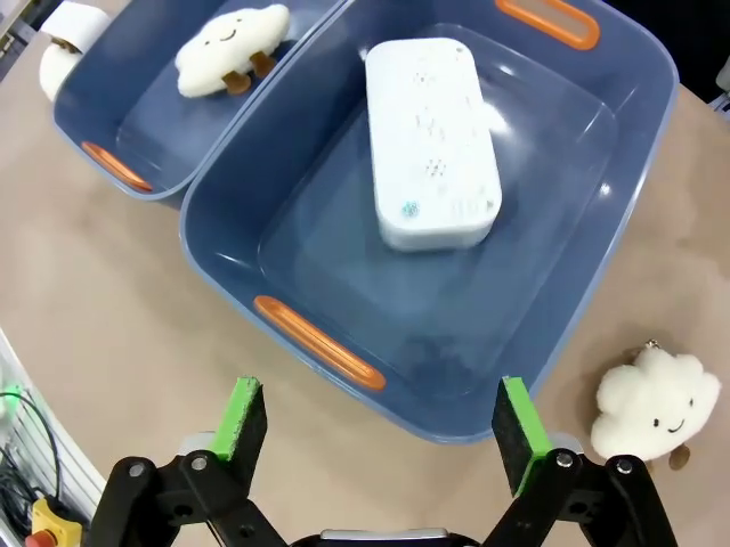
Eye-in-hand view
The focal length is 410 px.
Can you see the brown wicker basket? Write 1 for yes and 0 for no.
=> 0
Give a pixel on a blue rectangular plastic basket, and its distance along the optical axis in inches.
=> (331, 274), 11 in
